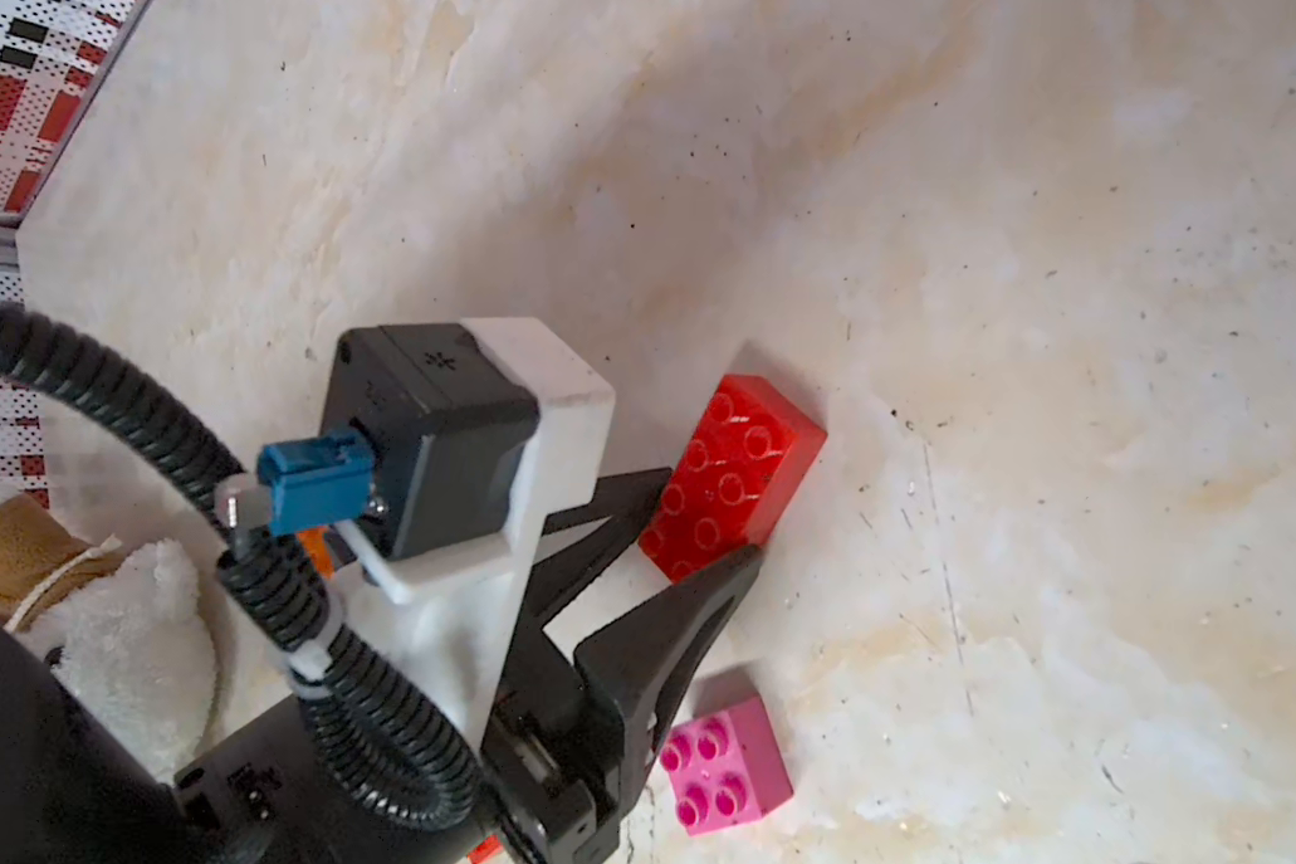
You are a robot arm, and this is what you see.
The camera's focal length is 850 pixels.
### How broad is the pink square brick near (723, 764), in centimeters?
4 cm

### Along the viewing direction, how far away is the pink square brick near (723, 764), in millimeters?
264 mm

